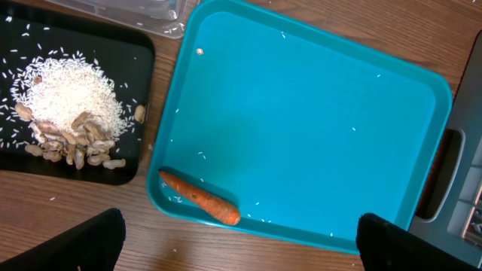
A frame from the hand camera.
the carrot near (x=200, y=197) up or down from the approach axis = down
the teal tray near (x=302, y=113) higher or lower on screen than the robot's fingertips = higher
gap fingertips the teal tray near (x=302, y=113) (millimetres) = 285
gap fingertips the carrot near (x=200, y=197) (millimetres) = 245
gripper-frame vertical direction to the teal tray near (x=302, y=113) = down
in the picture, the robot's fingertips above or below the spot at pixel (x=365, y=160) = below
